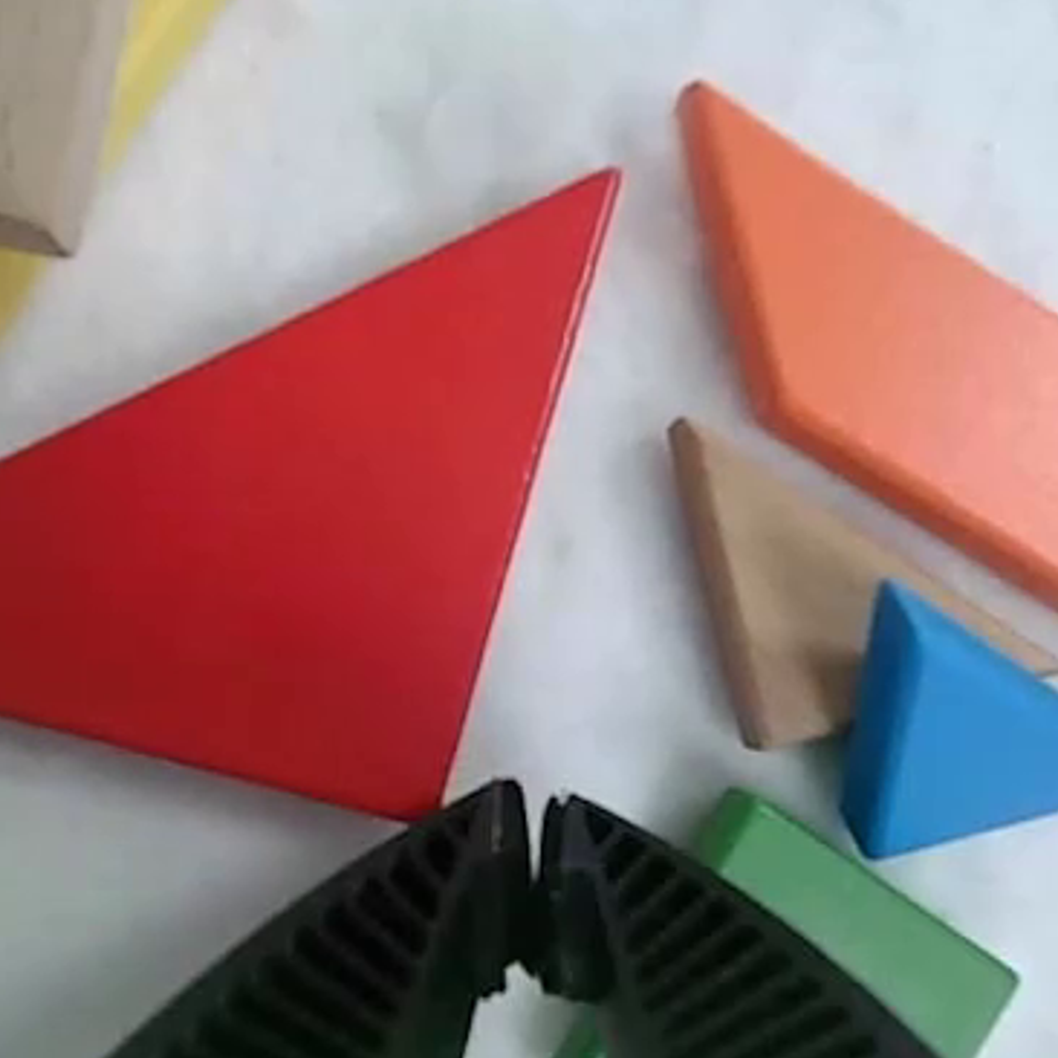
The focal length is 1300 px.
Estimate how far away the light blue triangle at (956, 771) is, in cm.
12.2
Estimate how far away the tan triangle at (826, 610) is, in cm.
12.7
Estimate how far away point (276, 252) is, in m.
0.13
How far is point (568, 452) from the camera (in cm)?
13.2
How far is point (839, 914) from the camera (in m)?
0.12
